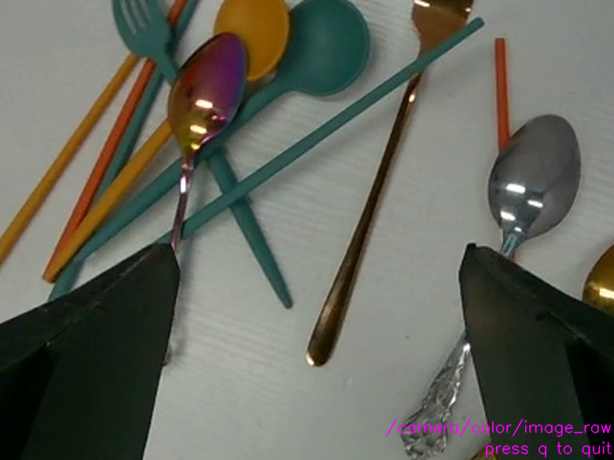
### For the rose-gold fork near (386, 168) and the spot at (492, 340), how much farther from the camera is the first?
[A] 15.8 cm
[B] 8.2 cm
[A] 15.8 cm

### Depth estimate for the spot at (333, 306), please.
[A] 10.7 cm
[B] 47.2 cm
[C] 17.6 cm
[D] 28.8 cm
[D] 28.8 cm

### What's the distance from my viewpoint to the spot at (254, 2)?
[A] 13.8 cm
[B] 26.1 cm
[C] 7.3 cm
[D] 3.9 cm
[B] 26.1 cm

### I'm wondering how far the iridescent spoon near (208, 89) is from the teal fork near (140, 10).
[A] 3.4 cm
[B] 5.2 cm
[B] 5.2 cm

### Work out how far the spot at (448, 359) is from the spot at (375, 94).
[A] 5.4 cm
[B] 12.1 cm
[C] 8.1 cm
[B] 12.1 cm

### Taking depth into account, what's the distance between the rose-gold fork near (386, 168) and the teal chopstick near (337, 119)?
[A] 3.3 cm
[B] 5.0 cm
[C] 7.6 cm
[A] 3.3 cm

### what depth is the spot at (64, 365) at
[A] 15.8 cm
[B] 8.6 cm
[B] 8.6 cm

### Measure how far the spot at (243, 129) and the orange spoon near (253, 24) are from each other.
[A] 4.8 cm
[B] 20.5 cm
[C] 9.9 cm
[A] 4.8 cm

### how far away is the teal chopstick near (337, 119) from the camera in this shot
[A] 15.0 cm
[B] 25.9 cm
[B] 25.9 cm

